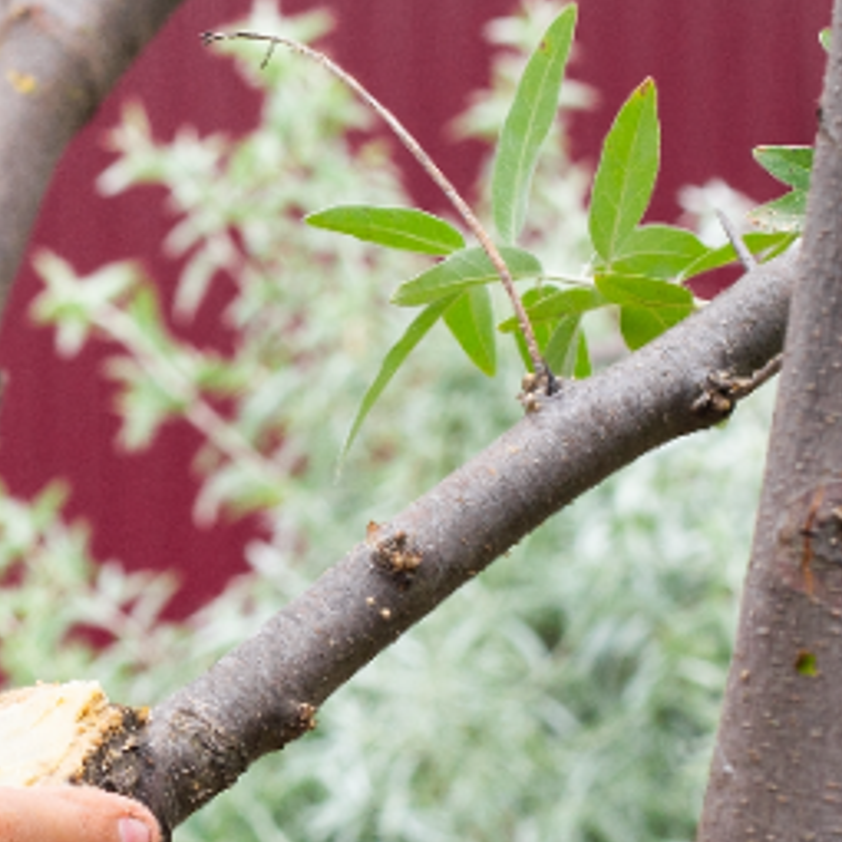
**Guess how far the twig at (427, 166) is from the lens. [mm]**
about 647mm

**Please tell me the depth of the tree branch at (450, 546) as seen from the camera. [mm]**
about 654mm

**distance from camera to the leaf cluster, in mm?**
about 677mm

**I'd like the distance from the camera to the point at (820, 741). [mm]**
about 542mm

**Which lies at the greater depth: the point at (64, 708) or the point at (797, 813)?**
the point at (64, 708)

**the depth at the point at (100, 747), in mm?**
about 626mm

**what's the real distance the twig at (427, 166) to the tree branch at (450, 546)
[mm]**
about 86mm

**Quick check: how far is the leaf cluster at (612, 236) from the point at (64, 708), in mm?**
about 173mm

